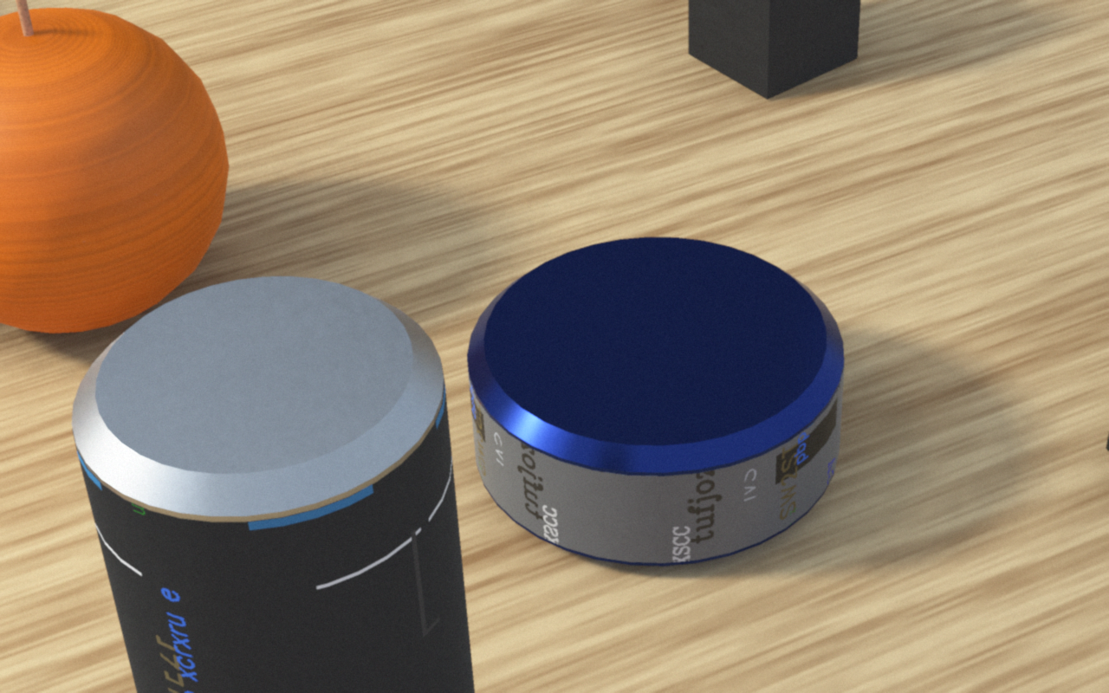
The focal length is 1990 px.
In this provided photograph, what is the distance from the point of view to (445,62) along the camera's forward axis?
0.62 metres

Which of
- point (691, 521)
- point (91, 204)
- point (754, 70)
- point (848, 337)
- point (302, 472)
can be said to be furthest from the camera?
point (754, 70)

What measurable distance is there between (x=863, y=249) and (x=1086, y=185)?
7.0 cm

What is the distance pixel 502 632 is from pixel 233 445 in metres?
0.17

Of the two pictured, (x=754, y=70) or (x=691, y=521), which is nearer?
(x=691, y=521)

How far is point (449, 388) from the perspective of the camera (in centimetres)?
49.1

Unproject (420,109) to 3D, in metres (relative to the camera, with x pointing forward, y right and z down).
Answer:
(0.597, -0.040, -0.071)

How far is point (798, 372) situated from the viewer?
0.43m

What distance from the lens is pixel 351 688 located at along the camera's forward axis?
28.8cm

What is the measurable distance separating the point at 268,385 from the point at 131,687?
0.16 m

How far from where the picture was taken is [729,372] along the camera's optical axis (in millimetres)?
435

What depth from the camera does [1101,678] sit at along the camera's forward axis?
407mm

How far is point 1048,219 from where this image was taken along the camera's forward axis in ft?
1.76

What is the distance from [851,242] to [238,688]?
288 mm

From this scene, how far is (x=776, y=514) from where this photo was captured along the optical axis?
435 mm

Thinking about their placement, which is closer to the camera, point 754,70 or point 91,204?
point 91,204

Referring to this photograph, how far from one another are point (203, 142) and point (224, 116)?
11.0 centimetres

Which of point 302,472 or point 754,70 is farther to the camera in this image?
point 754,70

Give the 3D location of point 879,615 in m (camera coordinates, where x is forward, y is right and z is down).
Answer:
(0.424, 0.069, 0.057)

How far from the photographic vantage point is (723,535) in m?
0.43

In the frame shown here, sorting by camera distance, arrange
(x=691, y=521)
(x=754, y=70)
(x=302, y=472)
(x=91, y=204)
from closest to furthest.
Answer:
(x=302, y=472), (x=691, y=521), (x=91, y=204), (x=754, y=70)

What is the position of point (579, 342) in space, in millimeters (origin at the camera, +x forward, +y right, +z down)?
(446, 6, -1)

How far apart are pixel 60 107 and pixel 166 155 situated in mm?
27
